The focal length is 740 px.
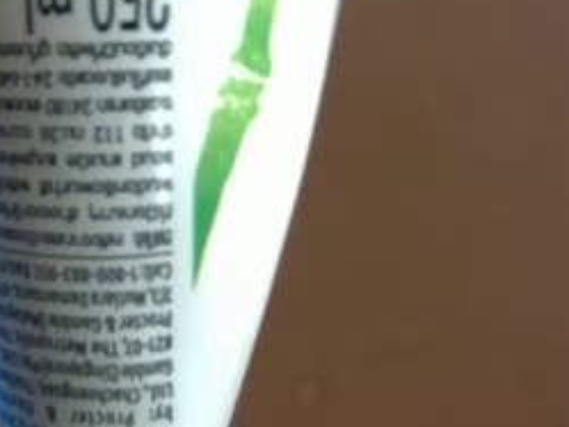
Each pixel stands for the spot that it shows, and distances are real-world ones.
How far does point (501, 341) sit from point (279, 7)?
0.741 ft

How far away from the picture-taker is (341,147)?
0.215 metres

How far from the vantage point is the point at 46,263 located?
2.31 inches

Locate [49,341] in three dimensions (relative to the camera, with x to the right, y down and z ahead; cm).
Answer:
(-2.0, 1.1, 6.1)

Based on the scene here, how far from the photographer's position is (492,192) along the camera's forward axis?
0.225m

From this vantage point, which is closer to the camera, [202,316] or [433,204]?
[202,316]

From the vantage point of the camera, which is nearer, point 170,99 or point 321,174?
point 170,99

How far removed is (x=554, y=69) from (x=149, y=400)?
16.2cm

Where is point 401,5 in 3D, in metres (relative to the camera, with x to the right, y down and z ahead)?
(0.027, -0.050, 0.185)

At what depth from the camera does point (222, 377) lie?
2.66 inches

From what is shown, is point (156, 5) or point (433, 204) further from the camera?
point (433, 204)

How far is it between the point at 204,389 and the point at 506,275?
0.195 metres

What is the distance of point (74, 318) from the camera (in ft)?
0.197

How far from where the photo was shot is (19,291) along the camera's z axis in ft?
0.196

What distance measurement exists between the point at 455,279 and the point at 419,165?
4.8cm

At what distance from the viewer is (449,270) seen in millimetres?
247

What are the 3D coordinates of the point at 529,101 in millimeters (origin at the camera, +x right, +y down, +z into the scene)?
(60, -29, 204)

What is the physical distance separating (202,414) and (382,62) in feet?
0.475

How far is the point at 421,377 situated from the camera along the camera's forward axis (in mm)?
285

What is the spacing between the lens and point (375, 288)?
0.834 ft
